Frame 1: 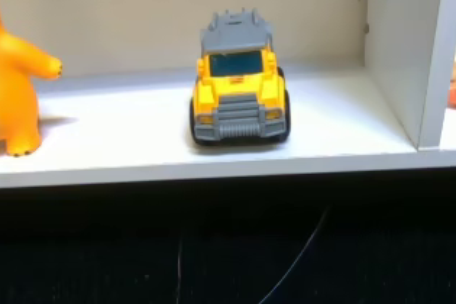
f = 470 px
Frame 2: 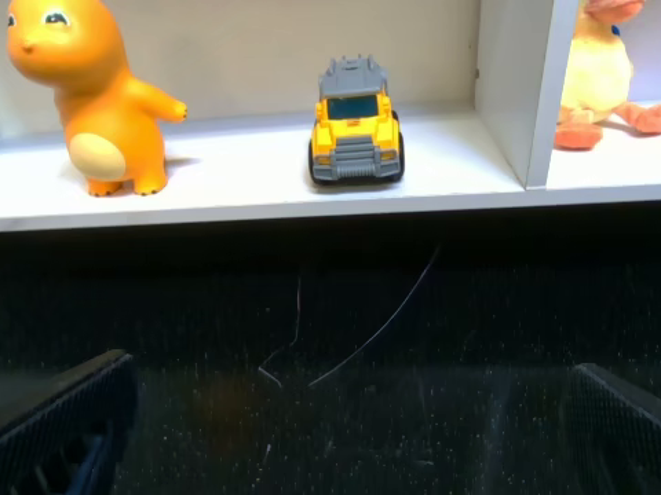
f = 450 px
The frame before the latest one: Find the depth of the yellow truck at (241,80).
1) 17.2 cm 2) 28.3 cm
2
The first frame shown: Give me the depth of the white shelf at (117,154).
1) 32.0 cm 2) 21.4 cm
1
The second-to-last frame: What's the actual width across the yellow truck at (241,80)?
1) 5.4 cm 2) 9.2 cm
1
